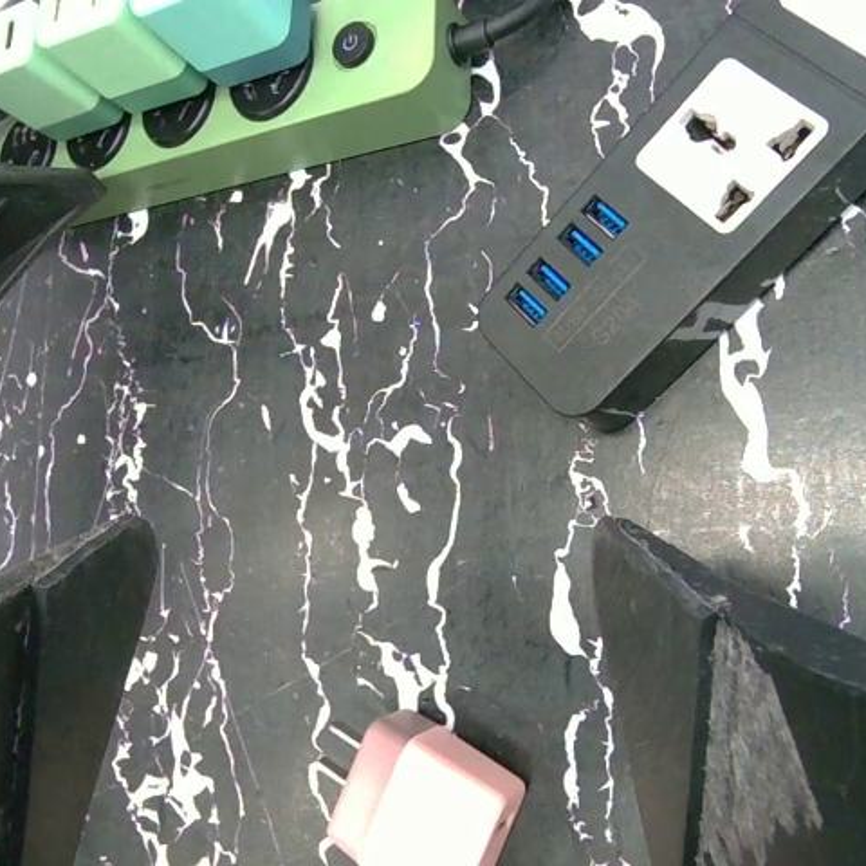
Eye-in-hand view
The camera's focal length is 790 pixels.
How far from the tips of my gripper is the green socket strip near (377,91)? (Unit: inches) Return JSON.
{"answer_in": 6.8}
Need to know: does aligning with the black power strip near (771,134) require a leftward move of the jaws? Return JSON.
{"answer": false}
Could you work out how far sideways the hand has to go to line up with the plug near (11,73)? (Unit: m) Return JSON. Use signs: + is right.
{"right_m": -0.132}
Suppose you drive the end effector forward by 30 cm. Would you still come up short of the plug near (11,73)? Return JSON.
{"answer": false}
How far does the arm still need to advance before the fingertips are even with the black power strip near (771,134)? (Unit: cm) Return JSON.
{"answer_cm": 9.5}
